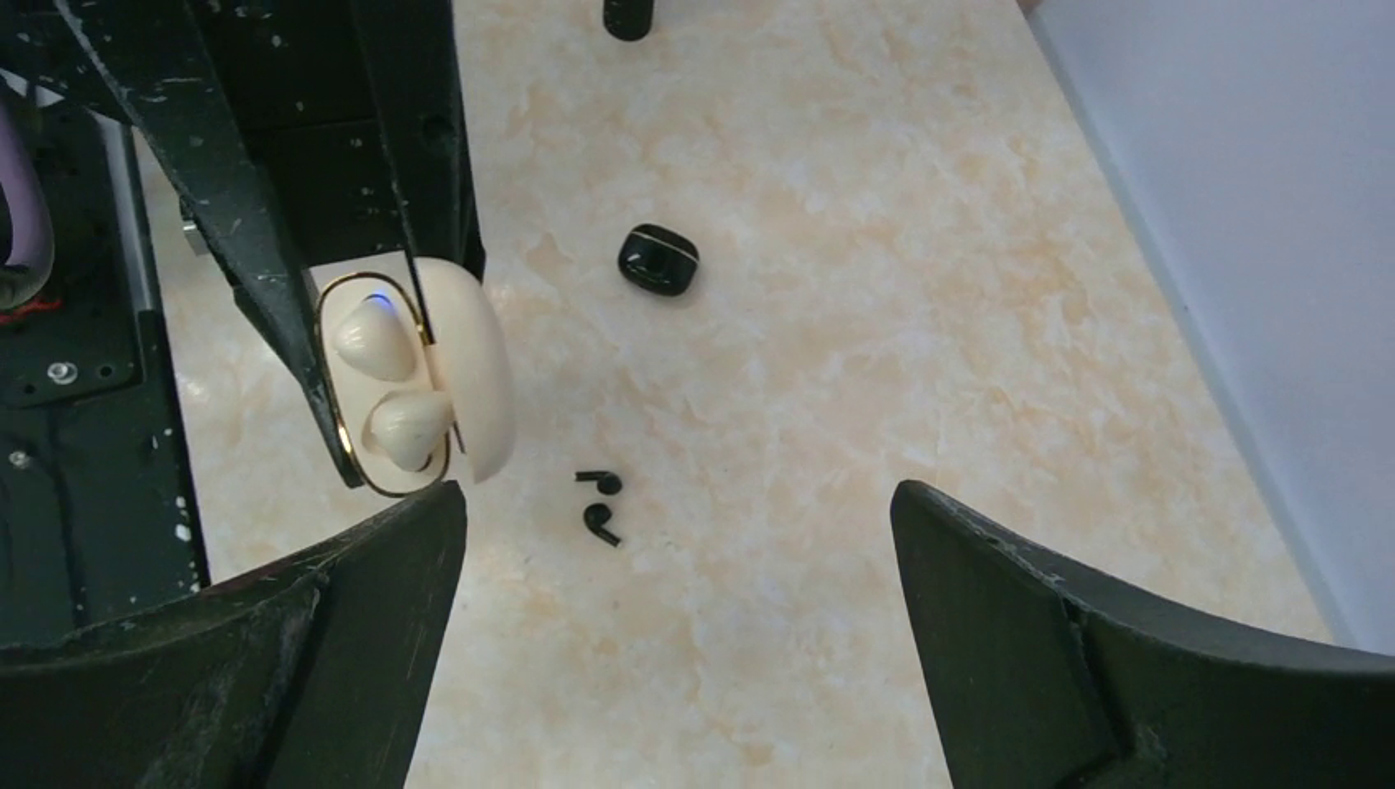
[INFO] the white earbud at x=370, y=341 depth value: 15.5 cm.
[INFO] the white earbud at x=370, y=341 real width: 1.8 cm.
